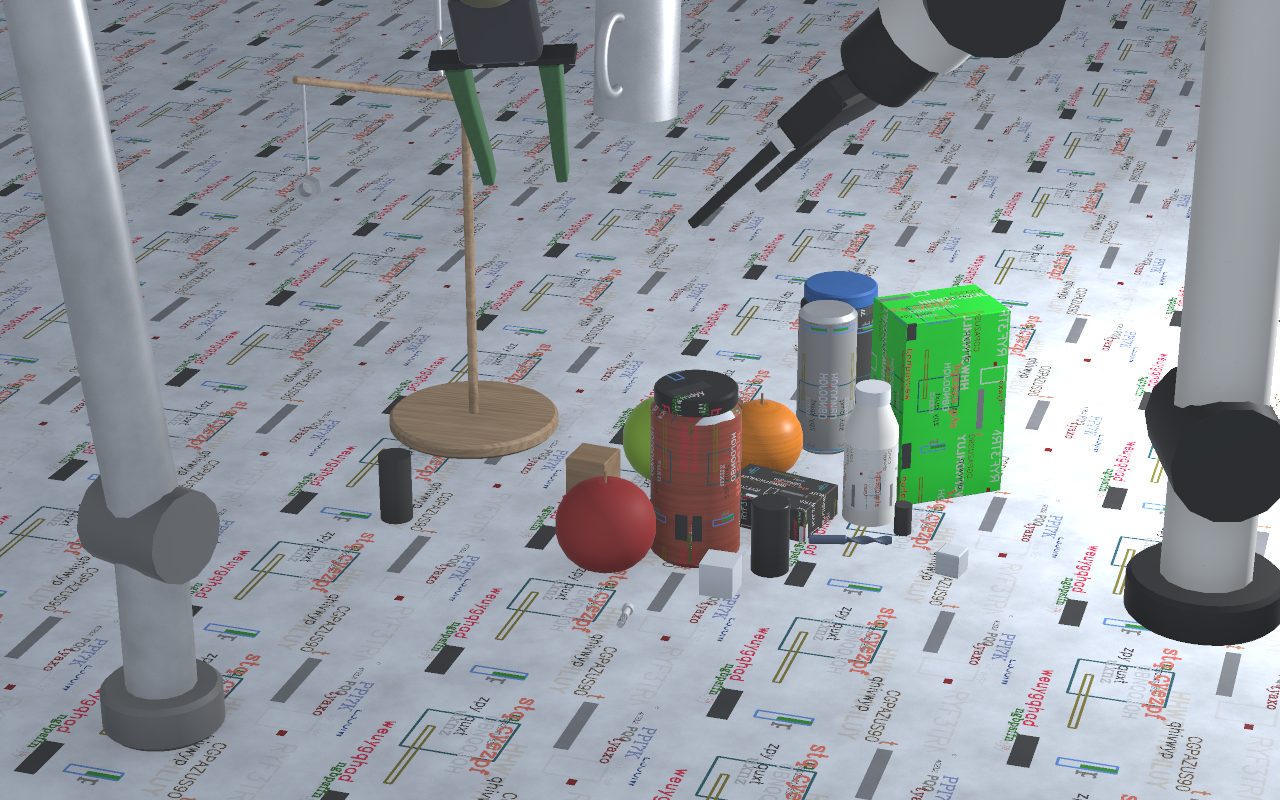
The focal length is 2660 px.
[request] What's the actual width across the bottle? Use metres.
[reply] A grasp on the bottle requires a jaw opening of about 0.05 m.
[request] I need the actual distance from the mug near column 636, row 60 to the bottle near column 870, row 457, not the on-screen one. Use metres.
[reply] The bottle near column 870, row 457 lies at a distance from the mug near column 636, row 60 of about 0.40 m.
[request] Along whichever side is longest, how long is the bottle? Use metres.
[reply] The true length of the bottle, not its pixel size, is 0.13 m.
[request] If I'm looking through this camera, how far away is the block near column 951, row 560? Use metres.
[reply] The block near column 951, row 560 lies at roughly 2.19 m from the camera.
